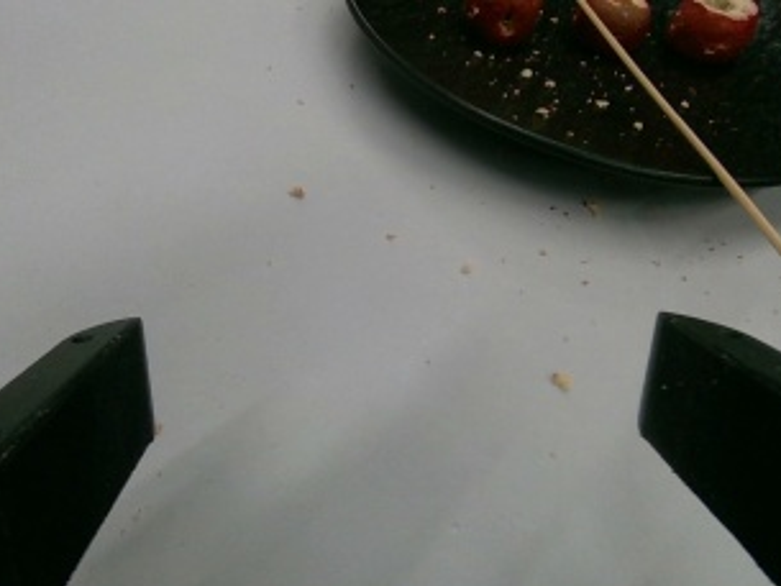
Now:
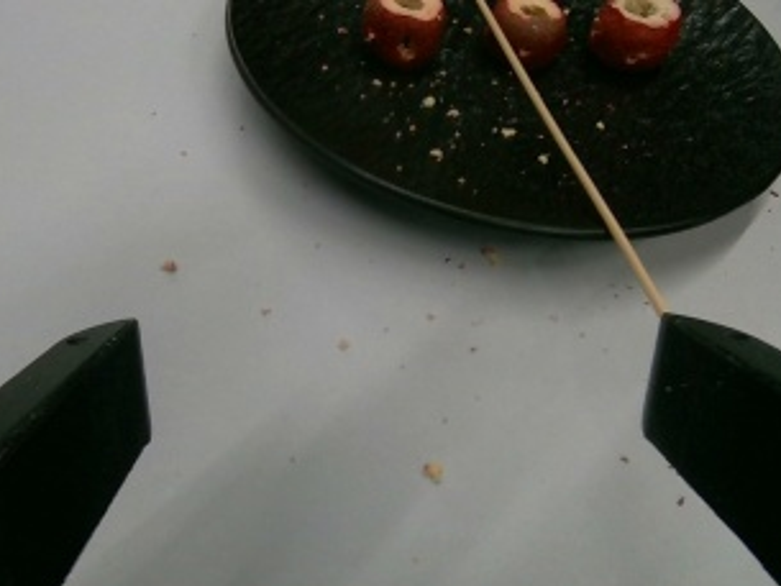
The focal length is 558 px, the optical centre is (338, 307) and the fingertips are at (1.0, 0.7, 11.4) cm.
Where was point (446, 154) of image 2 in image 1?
[551, 114]
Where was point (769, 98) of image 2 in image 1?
out of view
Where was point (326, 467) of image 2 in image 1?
[461, 371]
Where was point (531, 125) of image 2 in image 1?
[621, 100]
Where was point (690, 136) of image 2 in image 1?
[771, 117]
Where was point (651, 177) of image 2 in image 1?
[741, 146]
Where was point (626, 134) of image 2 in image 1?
[709, 113]
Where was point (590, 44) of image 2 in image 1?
[669, 37]
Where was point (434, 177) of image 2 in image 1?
[544, 129]
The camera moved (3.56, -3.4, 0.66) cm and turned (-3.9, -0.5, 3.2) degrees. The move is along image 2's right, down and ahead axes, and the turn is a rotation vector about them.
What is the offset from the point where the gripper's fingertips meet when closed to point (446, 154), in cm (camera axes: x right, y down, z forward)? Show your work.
Match in image 1: (551, 114)
Lens distortion: small
Without the rotation = (551, 114) rotated by (3.9, 0.5, -3.2) degrees = (550, 57)
Disparity in x = 550 - 446 = 104 px
Pixels from centre = 550 - 338 = 212 px
Depth = (focal length · move right - pixels from centre · move ahead) / disparity = (558 · 3.56 - 212 · 0.66) / 104 = (1986.48 - 139.92) / 104 = 1846.56 / 104 = 17.8 cm
Right of the camera = (x - centre x) · depth / focal length = (446 - 338) · 17.8 / 558 = 3.4 cm
Down from the camera = (y - centre y) · depth / focal length = (154 - 307) · 17.8 / 558 = -4.9 cm
Offset = (right, down, depth) - fingertips = (3.4, -4.9, 17.8) - (1.0, 0.7, 11.4) = (2.4, -5.6, 6.4) cm
Between the fingers? no
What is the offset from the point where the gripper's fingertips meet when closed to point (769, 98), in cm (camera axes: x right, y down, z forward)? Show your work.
Match in image 1: out of view, so can't triangulate
Depth by eye ≈ 19.6 cm
Right of the camera ≈ 15.3 cm
Down from the camera ≈ -7.5 cm
Offset = (right, down, depth) - fingertips = (15.3, -7.5, 19.6) - (1.0, 0.7, 11.4) = (14.3, -8.2, 8.2) cm
Between the fingers? no
